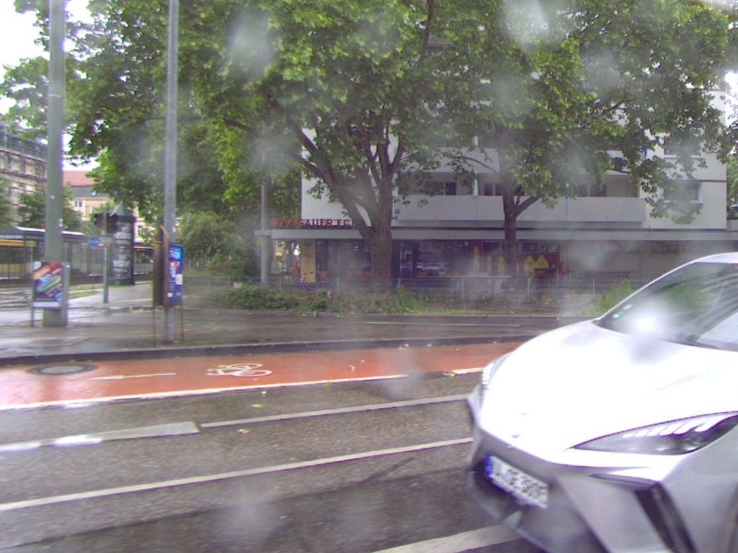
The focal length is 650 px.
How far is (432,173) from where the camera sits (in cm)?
3978

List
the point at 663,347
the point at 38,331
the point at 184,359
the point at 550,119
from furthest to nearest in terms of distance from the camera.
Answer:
the point at 550,119
the point at 38,331
the point at 184,359
the point at 663,347

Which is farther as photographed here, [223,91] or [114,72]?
[114,72]

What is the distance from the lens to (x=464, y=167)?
106 feet

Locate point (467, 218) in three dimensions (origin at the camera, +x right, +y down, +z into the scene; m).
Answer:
(5.96, -3.35, 38.66)

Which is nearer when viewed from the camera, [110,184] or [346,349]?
[346,349]

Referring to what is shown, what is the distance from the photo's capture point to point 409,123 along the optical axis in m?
18.9

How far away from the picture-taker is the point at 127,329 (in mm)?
12922

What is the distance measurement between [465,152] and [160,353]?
30.5m

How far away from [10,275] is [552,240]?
33.3m

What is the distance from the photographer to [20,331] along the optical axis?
12.2 metres

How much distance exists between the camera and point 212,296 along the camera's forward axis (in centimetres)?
2185

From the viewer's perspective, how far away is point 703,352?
3.01 metres

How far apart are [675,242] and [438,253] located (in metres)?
15.7

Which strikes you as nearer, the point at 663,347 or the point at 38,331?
the point at 663,347

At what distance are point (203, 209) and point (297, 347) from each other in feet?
99.1

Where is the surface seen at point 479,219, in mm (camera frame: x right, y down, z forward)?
(6687, -3319, 38578)

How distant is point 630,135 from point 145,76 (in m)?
23.0

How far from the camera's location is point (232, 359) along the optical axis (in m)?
10.00

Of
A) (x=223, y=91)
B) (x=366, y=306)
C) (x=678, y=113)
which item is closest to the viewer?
(x=223, y=91)

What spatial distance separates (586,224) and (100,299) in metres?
26.3

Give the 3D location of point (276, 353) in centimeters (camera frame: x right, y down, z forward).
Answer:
(-139, 113, 1052)

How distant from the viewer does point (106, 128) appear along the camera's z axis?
90.1ft
